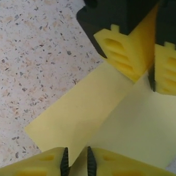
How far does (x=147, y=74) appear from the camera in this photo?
11.7 cm

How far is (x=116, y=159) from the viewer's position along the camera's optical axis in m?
0.077

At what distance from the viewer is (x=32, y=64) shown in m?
0.156

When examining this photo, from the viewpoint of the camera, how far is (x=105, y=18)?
0.080 m

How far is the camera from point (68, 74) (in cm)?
16.2

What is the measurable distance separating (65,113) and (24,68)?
0.047 metres

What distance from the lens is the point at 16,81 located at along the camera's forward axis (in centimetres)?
15.0

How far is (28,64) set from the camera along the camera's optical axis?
0.508 ft

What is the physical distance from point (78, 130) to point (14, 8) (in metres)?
0.111

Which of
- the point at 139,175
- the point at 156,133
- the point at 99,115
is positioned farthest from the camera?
the point at 99,115

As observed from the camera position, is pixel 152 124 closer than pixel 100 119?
Yes

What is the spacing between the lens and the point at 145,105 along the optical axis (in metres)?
0.130

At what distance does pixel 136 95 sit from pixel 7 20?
0.115 m

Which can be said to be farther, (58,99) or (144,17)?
(58,99)

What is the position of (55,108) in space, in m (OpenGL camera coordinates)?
(-0.025, -0.016, -0.154)

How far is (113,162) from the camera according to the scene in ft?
0.244

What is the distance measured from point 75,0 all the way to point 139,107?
0.110 meters

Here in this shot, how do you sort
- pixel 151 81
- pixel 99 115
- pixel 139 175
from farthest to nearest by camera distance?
1. pixel 99 115
2. pixel 151 81
3. pixel 139 175

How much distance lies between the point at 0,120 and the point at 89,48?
90mm

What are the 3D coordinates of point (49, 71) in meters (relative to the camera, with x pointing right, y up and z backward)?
(-0.030, 0.013, -0.158)

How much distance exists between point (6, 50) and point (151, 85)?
0.108 metres

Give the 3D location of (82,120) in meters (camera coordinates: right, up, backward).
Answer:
(-0.005, -0.025, -0.158)

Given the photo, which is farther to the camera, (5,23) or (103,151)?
(5,23)
